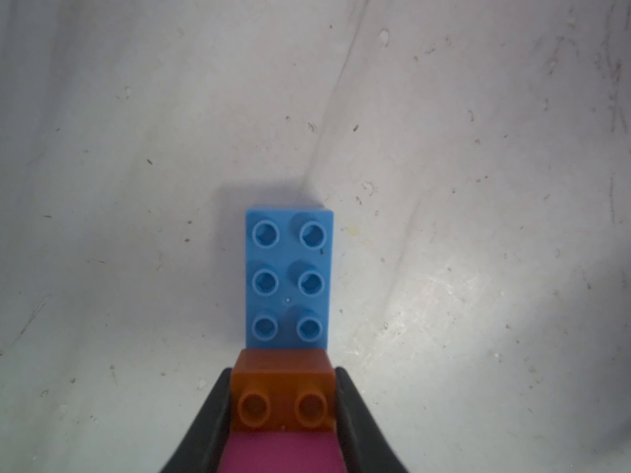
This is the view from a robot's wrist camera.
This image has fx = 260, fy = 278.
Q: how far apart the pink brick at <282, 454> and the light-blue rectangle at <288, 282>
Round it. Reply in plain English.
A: ~5 cm
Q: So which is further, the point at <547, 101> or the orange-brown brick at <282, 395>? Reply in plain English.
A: The point at <547, 101> sits farther back.
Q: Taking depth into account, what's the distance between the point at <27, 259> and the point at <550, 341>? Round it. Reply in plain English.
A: I get 24 cm.
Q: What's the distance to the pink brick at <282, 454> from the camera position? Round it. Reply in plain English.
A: Somewhere near 7 cm.
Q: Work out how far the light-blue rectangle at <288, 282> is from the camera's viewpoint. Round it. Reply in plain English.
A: About 9 cm from the camera.
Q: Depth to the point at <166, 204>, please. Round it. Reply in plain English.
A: It's 11 cm away.
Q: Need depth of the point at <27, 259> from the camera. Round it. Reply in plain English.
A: Depth: 10 cm.
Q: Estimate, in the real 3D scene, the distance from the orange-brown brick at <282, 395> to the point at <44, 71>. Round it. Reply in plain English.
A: Roughly 14 cm in a straight line.
